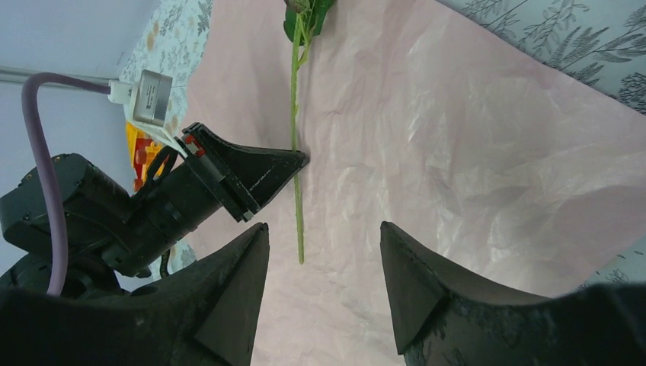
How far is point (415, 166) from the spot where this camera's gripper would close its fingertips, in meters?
0.151

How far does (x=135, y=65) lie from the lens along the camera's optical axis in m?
0.750

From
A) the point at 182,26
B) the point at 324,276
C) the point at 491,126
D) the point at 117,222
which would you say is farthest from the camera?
the point at 182,26

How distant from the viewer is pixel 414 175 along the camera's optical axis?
0.278 meters

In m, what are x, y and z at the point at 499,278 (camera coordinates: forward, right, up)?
(0.243, 0.128, -0.068)

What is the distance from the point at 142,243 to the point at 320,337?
223mm

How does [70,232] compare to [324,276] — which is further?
[324,276]

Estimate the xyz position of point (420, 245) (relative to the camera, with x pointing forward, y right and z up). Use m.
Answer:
(0.108, 0.031, -0.019)

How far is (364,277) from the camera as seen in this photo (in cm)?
33.6

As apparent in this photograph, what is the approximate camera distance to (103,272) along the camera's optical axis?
284mm

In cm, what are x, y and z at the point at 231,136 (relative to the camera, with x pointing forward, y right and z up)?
(48.1, -13.8, 7.4)

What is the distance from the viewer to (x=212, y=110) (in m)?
0.513

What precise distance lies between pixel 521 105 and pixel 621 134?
54 mm

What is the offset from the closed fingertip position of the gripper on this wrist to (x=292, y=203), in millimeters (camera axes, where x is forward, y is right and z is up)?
(249, -40, -1)

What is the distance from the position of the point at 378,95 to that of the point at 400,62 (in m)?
0.033

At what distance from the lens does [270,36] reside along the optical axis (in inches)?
15.95

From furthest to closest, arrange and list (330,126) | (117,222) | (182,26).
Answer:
(182,26) > (330,126) > (117,222)

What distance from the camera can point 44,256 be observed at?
246 millimetres

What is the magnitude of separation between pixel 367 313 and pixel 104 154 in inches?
33.82

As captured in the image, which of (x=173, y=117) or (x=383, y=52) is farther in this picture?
(x=173, y=117)

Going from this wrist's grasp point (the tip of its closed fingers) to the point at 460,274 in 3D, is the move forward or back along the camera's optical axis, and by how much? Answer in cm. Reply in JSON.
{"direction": "back", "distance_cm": 6.4}

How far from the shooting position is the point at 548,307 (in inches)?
1.63

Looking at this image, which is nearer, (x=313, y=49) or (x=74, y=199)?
(x=74, y=199)

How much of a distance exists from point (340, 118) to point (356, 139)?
30mm

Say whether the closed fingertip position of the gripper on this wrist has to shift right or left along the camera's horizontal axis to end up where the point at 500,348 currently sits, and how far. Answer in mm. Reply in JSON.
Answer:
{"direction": "right", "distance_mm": 29}

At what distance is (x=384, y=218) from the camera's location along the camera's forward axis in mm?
307

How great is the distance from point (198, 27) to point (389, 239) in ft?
1.779
